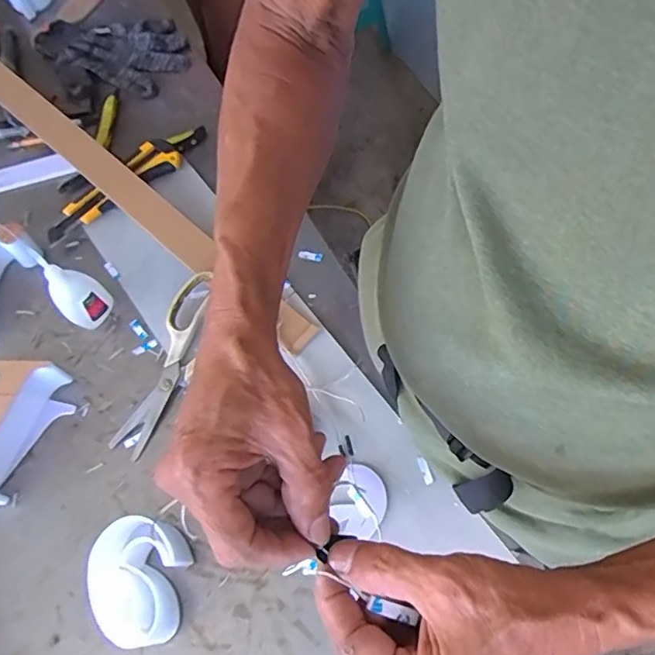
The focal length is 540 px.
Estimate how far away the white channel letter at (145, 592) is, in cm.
43.4
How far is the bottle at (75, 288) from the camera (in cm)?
52.8
